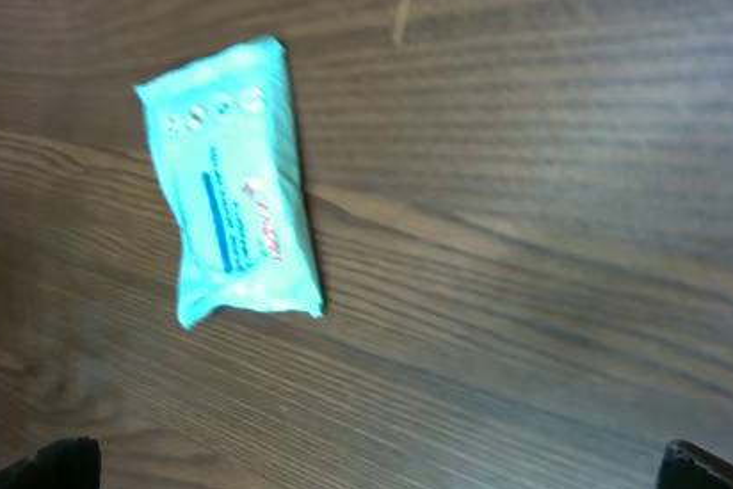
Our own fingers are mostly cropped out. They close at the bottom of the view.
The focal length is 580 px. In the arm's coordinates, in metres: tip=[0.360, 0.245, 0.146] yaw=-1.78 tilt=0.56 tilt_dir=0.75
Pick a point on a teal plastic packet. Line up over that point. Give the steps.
Teal plastic packet: at (219, 104)
Spot straight below the gripper: (551, 307)
Offset right in the picture: about -0.154 m
Offset up in the picture: about 0.088 m
Picture right, in the arm's axes = (cos(yaw), sin(yaw)) = (cos(-1.78), sin(-1.78)) = (-0.208, -0.978)
Picture up, in the arm's axes = (-sin(yaw), cos(yaw)) = (0.978, -0.208)
Move = offset right * picture right + offset up * picture up = -0.154 * (-0.208, -0.978) + 0.088 * (0.978, -0.208) = (0.118, 0.132) m
Goal = tip + move = (0.360, 0.245) + (0.118, 0.132) = (0.478, 0.377) m
Distance to move = sqrt(0.118^2 + 0.132^2) = 0.177 m
Lined up before the move (within 0.02 m)? 0.177 >= 0.02, so no
